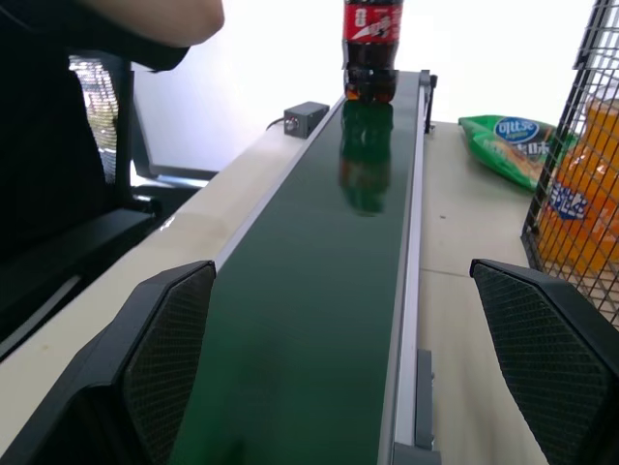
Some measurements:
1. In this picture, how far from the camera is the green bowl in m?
not in frame
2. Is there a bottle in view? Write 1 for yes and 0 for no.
1
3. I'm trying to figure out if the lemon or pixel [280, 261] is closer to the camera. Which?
can't see any lemon
